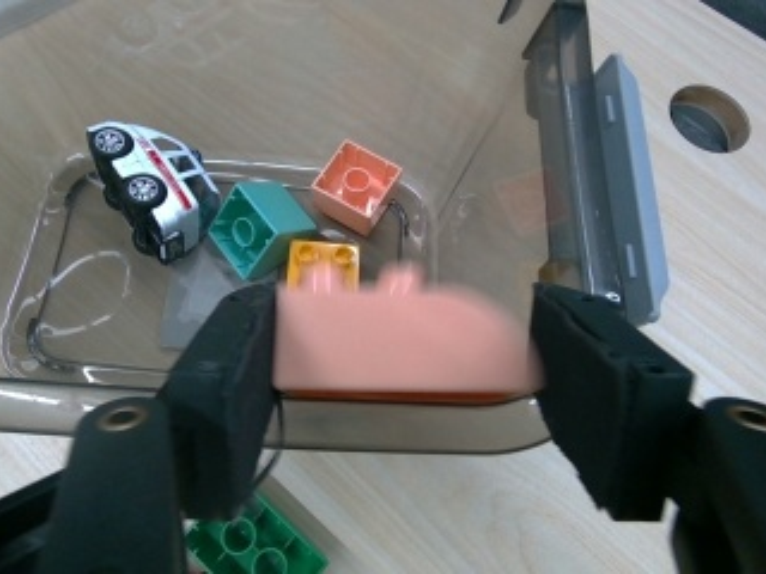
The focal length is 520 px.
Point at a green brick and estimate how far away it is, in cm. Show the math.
Pixel: (259, 226)
Endpoints: (224, 257), (291, 195)
Size in pixels = sqrt((291 - 224)**2 + (257 - 195)**2) = 91 px
Real size ~ 4.2 cm
Distance = focal length * real size / size in pixels = 520 * 4.2 / 91 = 24.0 cm
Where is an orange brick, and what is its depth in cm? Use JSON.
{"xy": [357, 182], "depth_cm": 24.7}
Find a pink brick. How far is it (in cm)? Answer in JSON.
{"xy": [398, 343], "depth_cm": 9.0}
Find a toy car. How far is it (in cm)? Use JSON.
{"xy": [147, 185], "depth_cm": 21.3}
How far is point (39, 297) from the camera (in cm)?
24.1
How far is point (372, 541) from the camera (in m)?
0.217
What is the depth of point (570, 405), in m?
0.084
